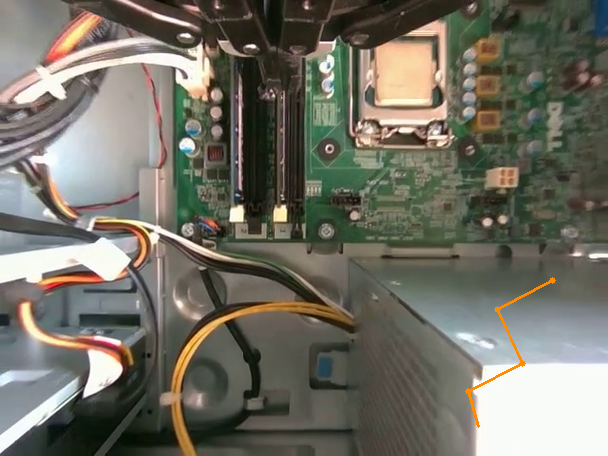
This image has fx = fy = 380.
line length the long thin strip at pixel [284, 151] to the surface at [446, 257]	0.105 m
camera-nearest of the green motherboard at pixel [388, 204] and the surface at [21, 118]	the surface at [21, 118]
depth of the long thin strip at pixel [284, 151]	0.190 m
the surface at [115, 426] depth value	0.170 m
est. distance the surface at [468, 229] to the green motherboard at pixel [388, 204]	0.046 m
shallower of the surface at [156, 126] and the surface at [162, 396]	the surface at [162, 396]
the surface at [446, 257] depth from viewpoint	0.205 m
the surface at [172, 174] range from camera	0.205 m
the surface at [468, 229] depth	0.201 m
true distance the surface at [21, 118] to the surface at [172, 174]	0.075 m
